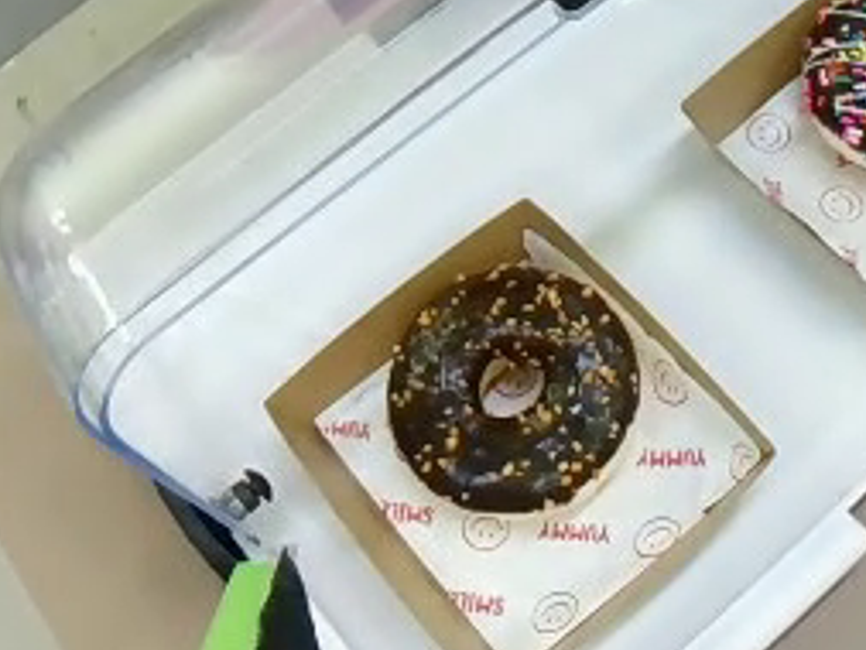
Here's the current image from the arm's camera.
Quick one: is the chocolate donut located at 521,316 under 0.05 metres wide? no
The white tray located at 559,114 from the chocolate donut located at 521,316, distance? Straight line: 0.115 metres.
What distance separates the white tray located at 559,114 from the camera? About 0.528 metres from the camera.
